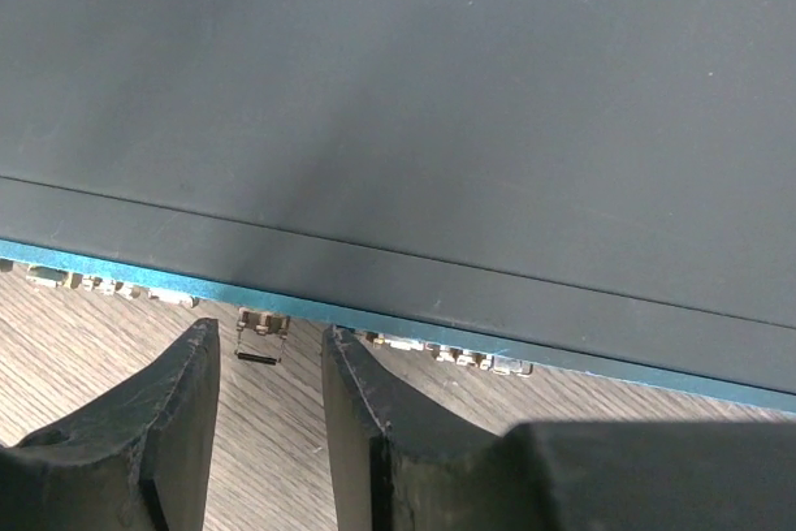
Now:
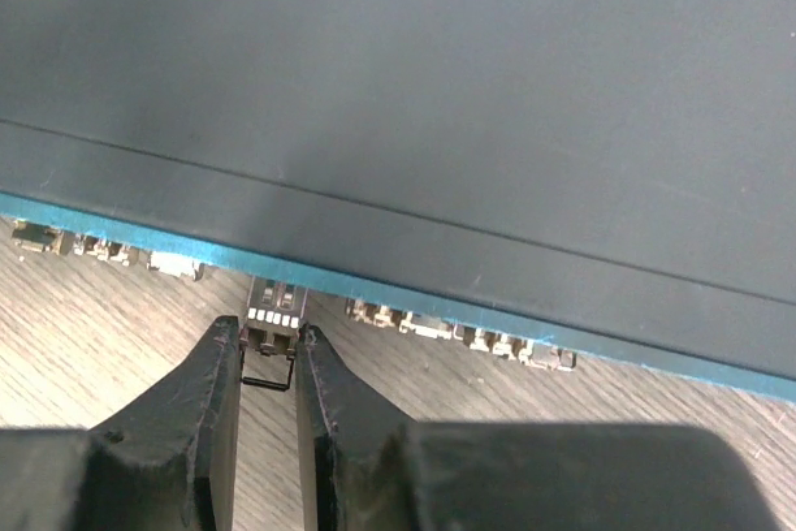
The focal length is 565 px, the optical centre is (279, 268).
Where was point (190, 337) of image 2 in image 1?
hidden
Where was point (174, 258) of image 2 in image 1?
[172, 293]
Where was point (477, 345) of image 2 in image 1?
[444, 357]
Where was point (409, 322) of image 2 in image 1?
[381, 339]
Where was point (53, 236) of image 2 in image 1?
[65, 274]
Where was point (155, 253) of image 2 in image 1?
[154, 289]
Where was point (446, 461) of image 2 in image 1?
on the gripper
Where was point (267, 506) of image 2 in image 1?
[267, 504]
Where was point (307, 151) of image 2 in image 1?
[284, 195]
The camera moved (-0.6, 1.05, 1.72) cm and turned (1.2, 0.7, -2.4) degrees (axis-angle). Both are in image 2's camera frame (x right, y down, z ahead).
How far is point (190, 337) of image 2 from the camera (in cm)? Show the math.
Match in image 1: hidden, so can't triangulate
Estimated depth ≈ 16.7 cm
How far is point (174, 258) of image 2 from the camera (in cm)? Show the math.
Match in image 1: (172, 293)
Lens distortion: small
With the camera's turn undone = (172, 293) rotated by (-1.2, -0.7, 2.4) degrees = (164, 300)
Shift in y = 300 - 258 = 42 px
Pixels from centre = 300 - 268 = 32 px
Depth = (focal length · move down - pixels from centre · move ahead) / shift = (565 · 1.05 - 32 · 1.72) / 42 = (593.25 - 55.04) / 42 = 538.21 / 42 = 12.8 cm
